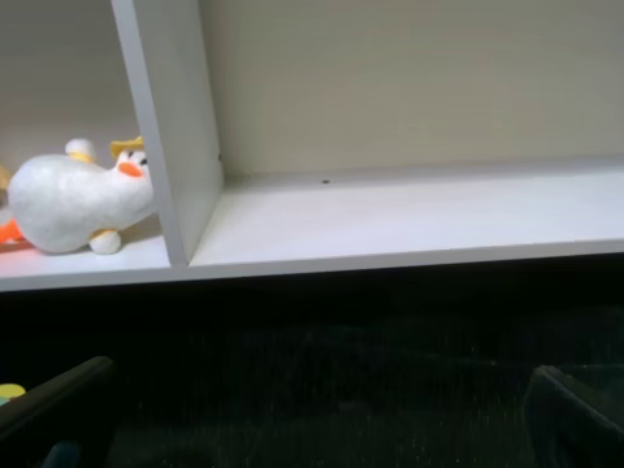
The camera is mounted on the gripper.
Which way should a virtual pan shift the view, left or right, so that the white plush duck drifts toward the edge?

right

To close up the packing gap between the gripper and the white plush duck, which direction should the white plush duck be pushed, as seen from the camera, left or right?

right

